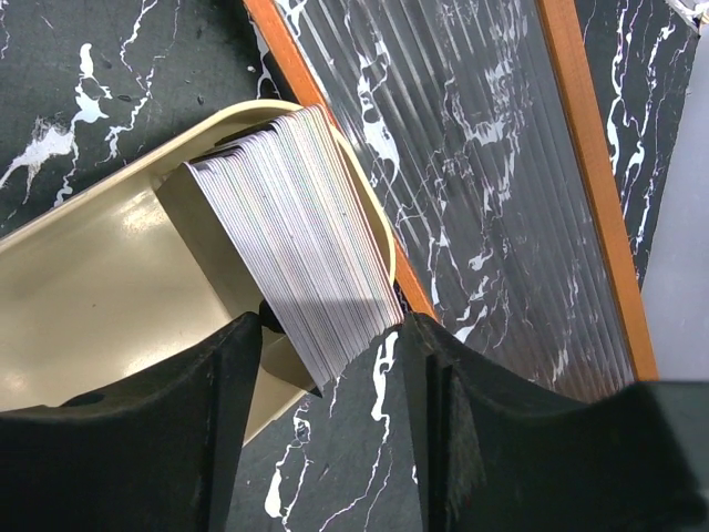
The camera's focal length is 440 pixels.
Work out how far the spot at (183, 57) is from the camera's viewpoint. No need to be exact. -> 17 centimetres
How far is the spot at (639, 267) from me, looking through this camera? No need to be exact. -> 40 centimetres
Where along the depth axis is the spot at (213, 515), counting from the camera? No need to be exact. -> 10 centimetres
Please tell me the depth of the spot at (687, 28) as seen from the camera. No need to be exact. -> 37 centimetres
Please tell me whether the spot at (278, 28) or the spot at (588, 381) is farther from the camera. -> The spot at (588, 381)
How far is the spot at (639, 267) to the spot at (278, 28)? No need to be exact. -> 38 centimetres
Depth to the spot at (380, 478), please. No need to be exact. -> 26 centimetres
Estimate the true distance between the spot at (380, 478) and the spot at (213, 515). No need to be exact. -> 18 centimetres
